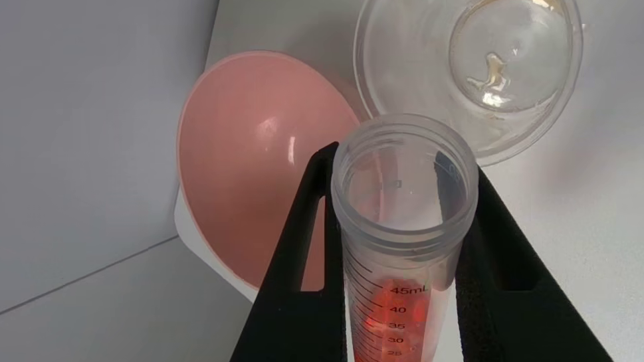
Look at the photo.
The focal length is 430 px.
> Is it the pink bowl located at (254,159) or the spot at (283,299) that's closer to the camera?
The spot at (283,299), I think.
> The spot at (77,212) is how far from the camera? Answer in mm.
Around 340 millimetres.
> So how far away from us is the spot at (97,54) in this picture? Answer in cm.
28.2 centimetres or so.
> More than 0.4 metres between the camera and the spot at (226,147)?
No.
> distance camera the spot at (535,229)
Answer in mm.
Its depth is about 250 millimetres.
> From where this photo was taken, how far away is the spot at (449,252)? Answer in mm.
93 millimetres.
